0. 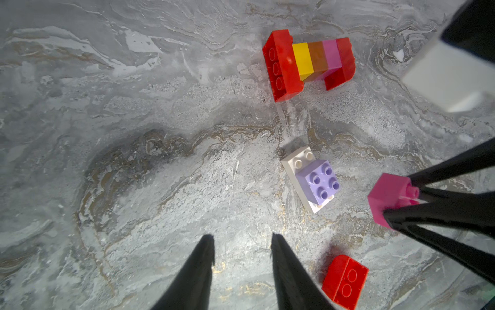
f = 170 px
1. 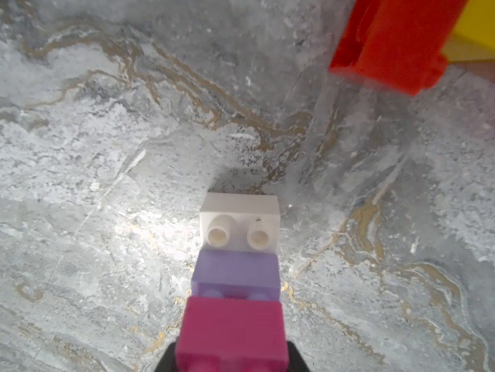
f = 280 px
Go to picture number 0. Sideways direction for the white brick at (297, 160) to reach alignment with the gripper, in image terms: left.
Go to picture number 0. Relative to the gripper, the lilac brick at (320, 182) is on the right.
